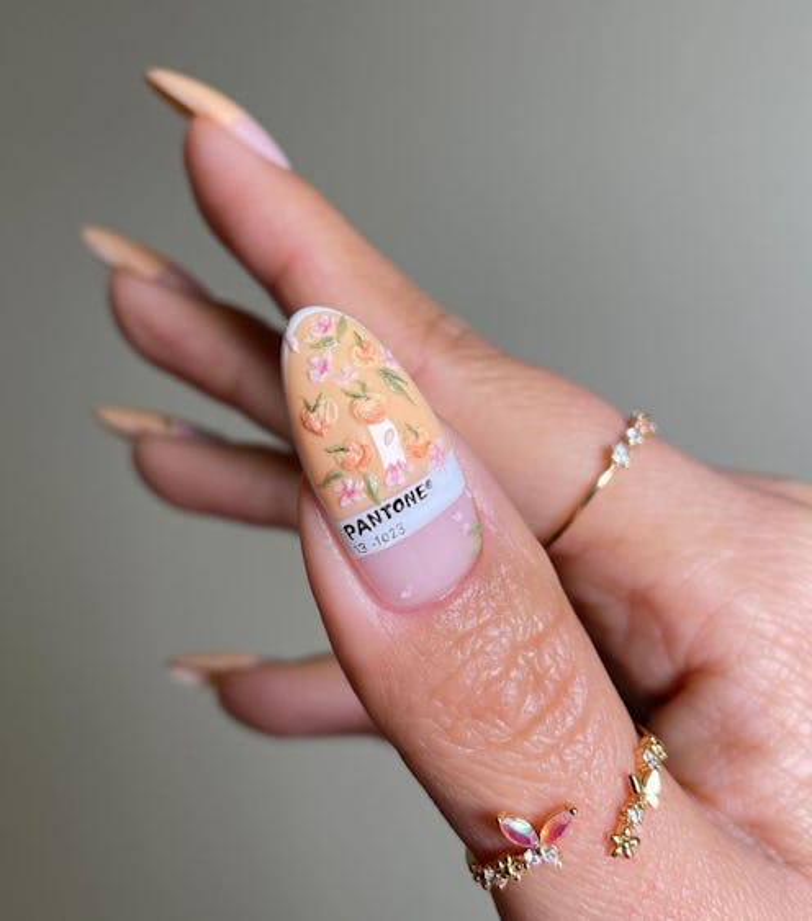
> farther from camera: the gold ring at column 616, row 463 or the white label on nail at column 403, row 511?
The gold ring.
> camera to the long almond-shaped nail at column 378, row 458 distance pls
14.8 centimeters.
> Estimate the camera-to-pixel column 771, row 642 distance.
17.0 centimeters.
